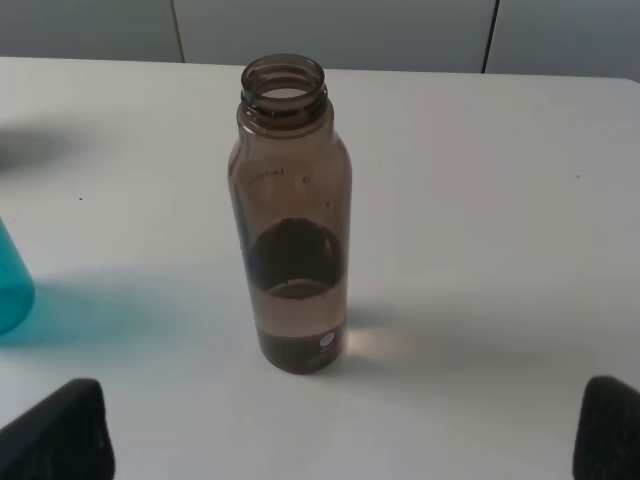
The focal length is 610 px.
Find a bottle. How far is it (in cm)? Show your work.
Pixel: (292, 230)
Edge pixels: (235, 214), (349, 214)
Apparent size = 349 - 235 = 114 px
True size ≈ 6.0 cm
Depth = focal length · true size / apparent size = 610 · 6.0 / 114 = 32.1 cm
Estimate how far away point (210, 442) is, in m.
0.383
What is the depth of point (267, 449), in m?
0.379
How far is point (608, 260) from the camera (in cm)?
48.4
